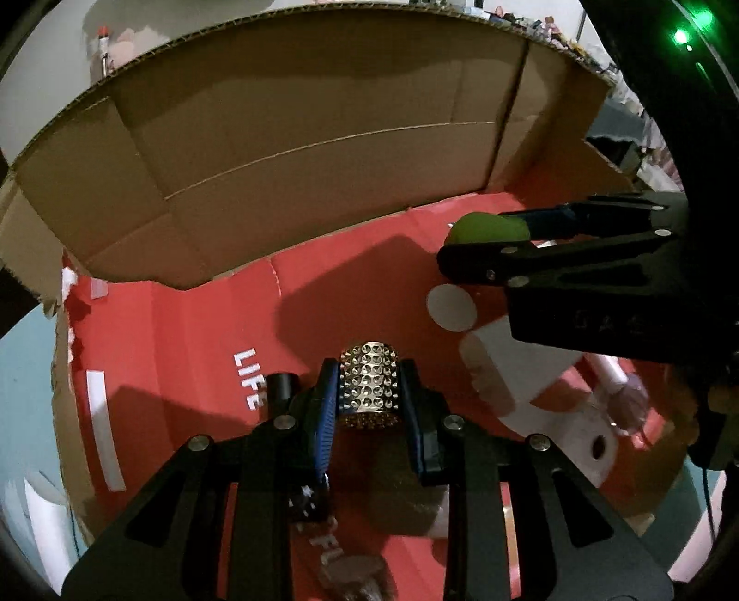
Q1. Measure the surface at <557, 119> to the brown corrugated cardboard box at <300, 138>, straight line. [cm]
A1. 20.6 cm

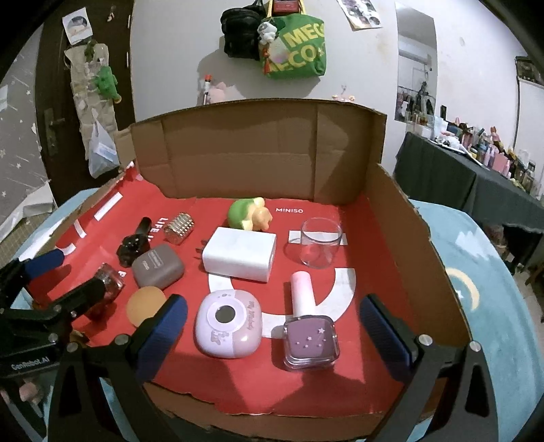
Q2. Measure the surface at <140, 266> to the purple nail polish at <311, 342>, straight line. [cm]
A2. 16.1 cm

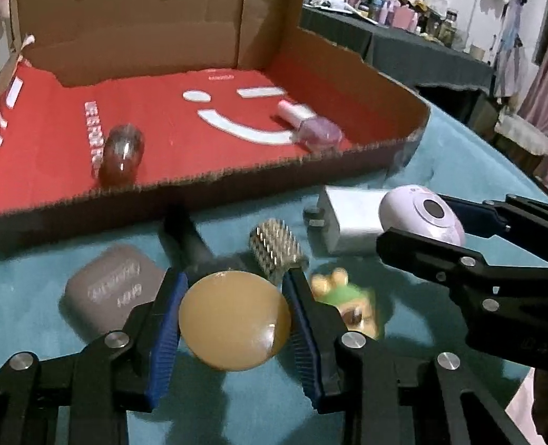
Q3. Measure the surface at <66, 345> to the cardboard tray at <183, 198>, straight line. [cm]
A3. 10.8 cm

